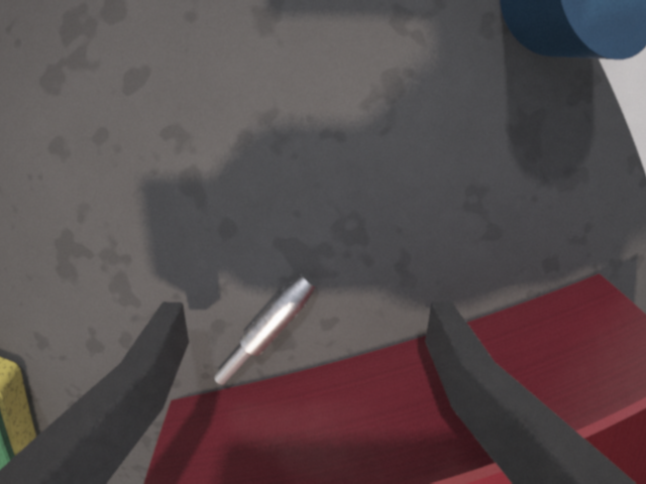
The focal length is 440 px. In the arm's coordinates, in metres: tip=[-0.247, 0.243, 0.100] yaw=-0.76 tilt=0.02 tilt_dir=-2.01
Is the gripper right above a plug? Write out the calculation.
Plug: pixel (270, 324)
Going straight down, the gripper lands at: (306, 296)
Gap right in the picture ~ -0.010 m
Gap up in the picture ~ -0.004 m
Picture right, in the arm's axes = (cos(yaw), sin(yaw)) = (cos(-0.76), sin(-0.76)) = (0.725, -0.689)
Picture up, in the arm's axes = (-sin(yaw), cos(yaw)) = (0.689, 0.725)
Move = gap right * picture right + gap up * picture up = -0.010 * (0.725, -0.689) + (-0.004) * (0.689, 0.725) = (-0.010, 0.004) m
Target = tip + move = (-0.247, 0.243) + (-0.010, 0.004) = (-0.257, 0.247) m
Distance to move = sqrt((-0.010)**2 + 0.004**2) = 0.011 m
Lined up (within 0.02 m)? 0.011 < 0.02, so yes
